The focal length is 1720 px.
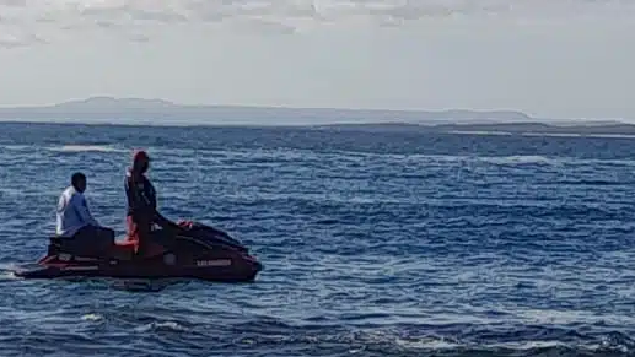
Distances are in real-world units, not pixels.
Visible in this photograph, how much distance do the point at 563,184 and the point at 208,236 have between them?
4566 centimetres

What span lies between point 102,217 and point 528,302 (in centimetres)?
2175

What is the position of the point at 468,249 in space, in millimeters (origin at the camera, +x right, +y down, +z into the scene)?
(3205, 1518, 36739)

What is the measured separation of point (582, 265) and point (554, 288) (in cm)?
441

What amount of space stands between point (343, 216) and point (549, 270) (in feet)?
47.2

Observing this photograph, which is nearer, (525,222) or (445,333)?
(445,333)

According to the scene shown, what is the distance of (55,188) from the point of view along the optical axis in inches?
2451

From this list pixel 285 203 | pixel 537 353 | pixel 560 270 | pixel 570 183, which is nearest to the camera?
pixel 537 353

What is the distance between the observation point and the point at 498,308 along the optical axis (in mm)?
26657

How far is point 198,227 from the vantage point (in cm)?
2882

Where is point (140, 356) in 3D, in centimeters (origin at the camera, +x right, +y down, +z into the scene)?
(-218, 220, 2112)

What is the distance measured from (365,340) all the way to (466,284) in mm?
7504

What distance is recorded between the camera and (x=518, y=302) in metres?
27.6

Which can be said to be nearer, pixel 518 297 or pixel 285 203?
pixel 518 297

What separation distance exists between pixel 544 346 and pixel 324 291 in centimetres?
683

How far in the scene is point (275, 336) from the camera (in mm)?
23169

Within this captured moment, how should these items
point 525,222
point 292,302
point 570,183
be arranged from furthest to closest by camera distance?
point 570,183 > point 525,222 > point 292,302

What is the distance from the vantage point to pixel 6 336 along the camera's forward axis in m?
22.3

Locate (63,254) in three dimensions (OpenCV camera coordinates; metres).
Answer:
(-4.22, 1.26, 28.35)

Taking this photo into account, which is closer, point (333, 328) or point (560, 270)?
point (333, 328)

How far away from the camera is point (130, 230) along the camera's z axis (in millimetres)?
28540

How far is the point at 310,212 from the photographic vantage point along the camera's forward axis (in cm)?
4838

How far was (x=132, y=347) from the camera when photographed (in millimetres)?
21734
